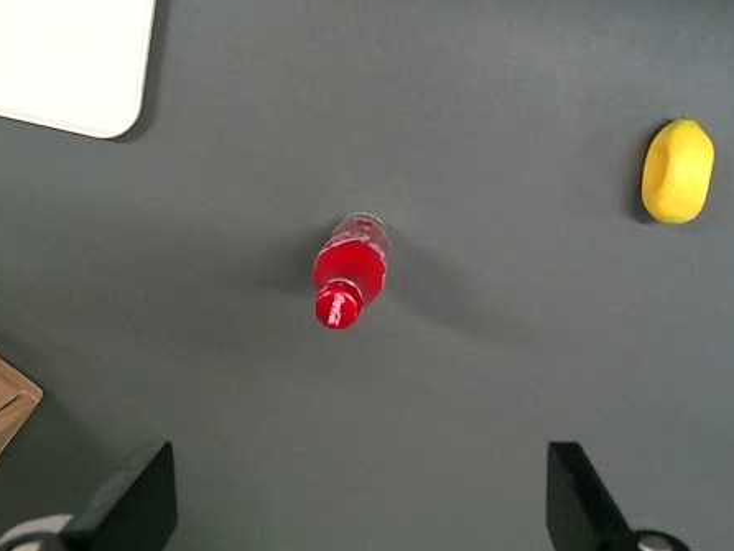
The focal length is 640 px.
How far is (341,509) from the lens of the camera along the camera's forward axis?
0.646 m

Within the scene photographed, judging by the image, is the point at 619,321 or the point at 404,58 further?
the point at 619,321

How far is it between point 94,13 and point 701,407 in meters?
0.652

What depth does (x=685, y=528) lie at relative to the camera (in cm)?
62.7

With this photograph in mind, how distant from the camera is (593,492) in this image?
0.114 meters

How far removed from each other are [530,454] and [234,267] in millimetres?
334

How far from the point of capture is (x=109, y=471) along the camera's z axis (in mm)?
654

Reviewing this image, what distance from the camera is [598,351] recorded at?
0.584 metres

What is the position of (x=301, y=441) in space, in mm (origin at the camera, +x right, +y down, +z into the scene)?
(-62, 161, 629)

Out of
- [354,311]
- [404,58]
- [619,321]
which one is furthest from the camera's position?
[619,321]

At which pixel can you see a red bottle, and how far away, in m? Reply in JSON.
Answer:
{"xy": [349, 275], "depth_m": 0.423}

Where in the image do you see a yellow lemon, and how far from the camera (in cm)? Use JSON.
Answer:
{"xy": [678, 168], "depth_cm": 48.9}

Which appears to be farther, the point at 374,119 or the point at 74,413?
the point at 74,413

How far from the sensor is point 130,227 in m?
0.583

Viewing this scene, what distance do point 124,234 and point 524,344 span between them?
381 millimetres

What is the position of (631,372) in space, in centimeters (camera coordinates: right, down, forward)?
(24.7, 9.1, 58.7)

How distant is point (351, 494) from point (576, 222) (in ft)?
1.124

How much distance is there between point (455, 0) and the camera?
0.511 meters

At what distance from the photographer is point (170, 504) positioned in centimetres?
14.9
